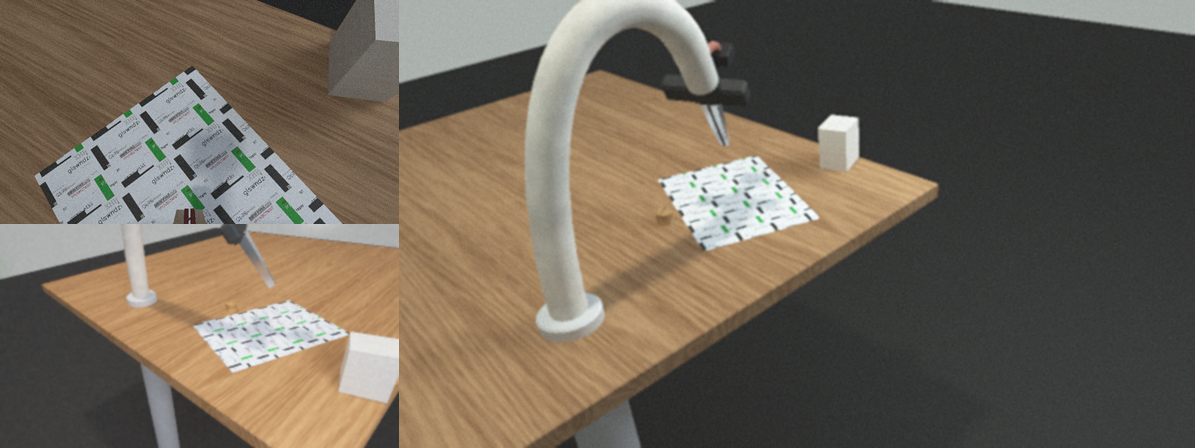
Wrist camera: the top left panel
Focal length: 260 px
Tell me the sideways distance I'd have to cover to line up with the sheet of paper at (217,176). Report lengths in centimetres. Right by 2.9 cm.
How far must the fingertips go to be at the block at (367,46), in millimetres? 198 mm.
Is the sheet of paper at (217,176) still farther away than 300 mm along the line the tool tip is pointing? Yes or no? No.
